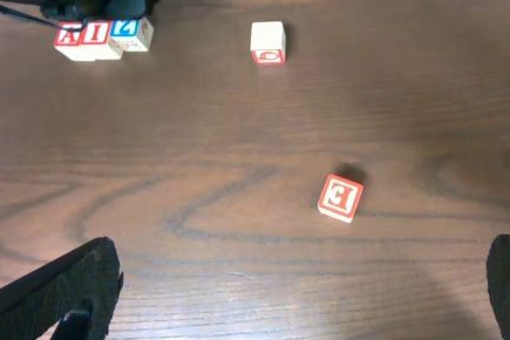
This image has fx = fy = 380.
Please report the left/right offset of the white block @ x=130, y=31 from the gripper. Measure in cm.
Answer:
Left 17.1 centimetres.
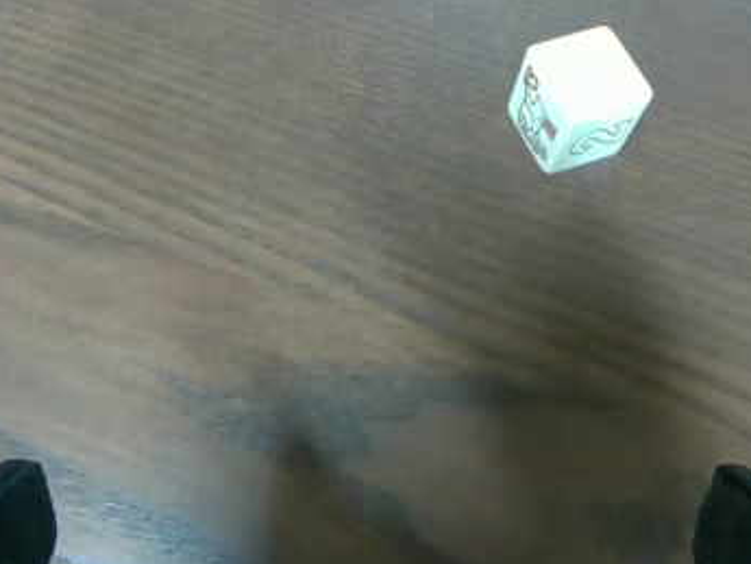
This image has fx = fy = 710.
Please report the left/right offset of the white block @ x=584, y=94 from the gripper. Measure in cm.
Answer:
Right 6.4 centimetres.
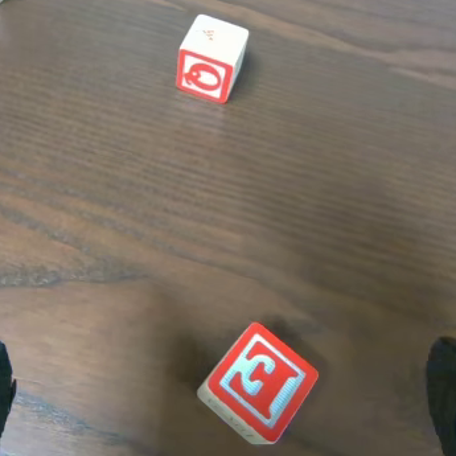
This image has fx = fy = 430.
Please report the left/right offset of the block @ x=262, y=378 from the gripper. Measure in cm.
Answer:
Right 1.7 centimetres.
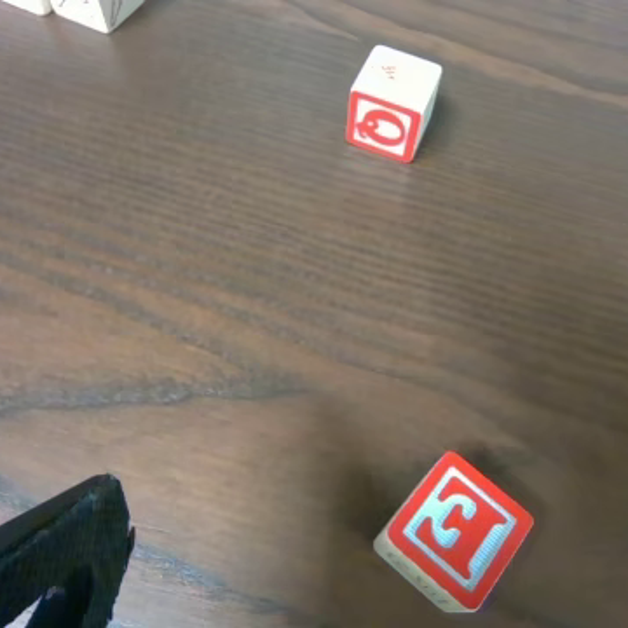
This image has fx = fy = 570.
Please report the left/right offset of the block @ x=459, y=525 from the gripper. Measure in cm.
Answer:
Right 1.7 centimetres.
